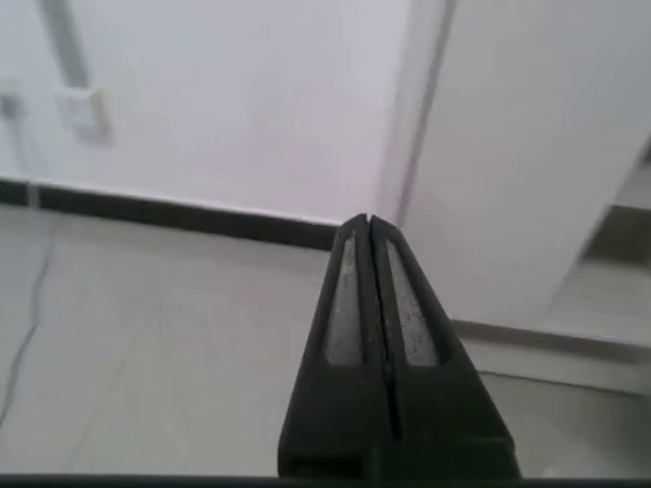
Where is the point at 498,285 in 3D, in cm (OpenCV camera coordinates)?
(27.0, 6.5, 67.9)

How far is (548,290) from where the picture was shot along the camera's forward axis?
677mm

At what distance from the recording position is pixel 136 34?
30.55 inches

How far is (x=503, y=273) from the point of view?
0.661m

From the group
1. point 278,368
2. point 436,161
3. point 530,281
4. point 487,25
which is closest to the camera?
point 487,25

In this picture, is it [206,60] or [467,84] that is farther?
[206,60]

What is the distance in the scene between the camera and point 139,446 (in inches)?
27.90

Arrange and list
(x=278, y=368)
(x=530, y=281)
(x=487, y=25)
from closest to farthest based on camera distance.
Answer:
(x=487, y=25) → (x=530, y=281) → (x=278, y=368)

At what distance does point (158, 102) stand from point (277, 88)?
0.239 meters

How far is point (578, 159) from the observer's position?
528mm

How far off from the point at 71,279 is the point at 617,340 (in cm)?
106.4

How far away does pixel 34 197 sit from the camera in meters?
1.009

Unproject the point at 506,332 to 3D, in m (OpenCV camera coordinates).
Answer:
(0.353, 0.174, 0.846)

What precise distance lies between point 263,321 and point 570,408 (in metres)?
0.613

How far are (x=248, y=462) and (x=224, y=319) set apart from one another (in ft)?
0.917

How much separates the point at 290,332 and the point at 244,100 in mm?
455

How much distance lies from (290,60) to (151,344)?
1.925ft

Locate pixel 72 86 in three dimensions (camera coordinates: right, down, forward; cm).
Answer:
(-48.2, -30.1, 83.0)

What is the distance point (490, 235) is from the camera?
0.617m

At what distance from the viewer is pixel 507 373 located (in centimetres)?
84.9

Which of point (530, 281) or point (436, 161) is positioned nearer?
point (436, 161)

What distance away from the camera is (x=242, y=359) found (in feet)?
2.696
